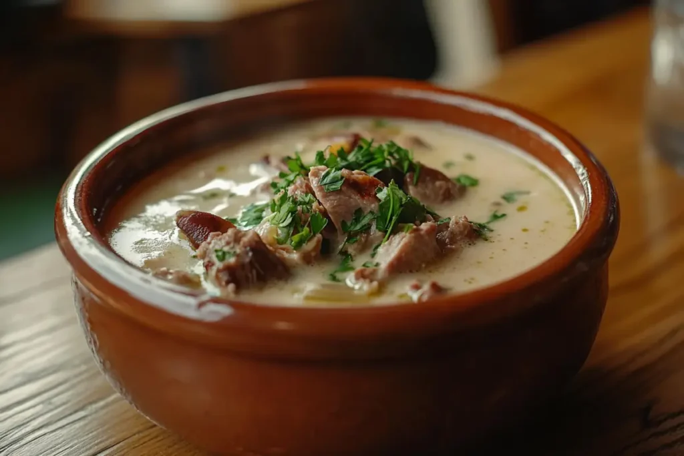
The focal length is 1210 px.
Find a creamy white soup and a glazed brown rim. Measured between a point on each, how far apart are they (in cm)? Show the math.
Creamy white soup: pixel (347, 220), depth ≈ 36.7 cm
Glazed brown rim: pixel (322, 320), depth ≈ 30.0 cm
Difference in the image plane ≈ 2.6 cm
Depth difference = 36.7 − 30.0 = 6.7 cm
Distance = √(difference in the image plane² + depth difference²) = √(2.6² + 6.7²) = 7.2 cm
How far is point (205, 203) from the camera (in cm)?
40.9
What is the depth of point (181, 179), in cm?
42.6
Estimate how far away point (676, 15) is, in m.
0.504
